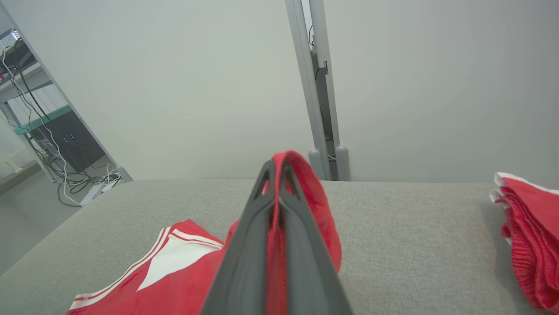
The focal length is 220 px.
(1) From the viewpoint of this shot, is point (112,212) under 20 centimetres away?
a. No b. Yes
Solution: a
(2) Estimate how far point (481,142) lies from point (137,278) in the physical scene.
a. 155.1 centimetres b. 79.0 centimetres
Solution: b
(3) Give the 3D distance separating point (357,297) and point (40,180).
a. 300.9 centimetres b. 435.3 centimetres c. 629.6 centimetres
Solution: a
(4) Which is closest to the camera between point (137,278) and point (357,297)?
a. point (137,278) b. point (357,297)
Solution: b
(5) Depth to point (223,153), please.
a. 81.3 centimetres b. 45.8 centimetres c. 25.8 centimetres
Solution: a
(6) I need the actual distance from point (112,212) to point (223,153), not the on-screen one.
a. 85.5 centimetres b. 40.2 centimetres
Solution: b
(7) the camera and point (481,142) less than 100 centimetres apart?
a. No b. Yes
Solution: b
